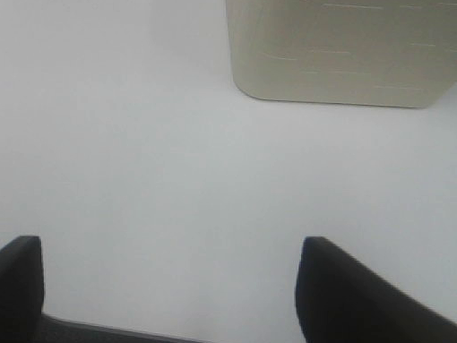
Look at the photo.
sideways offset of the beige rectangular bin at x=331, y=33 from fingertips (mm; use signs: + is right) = 139
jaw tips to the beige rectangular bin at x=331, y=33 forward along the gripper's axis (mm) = 280
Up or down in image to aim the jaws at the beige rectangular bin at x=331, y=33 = up
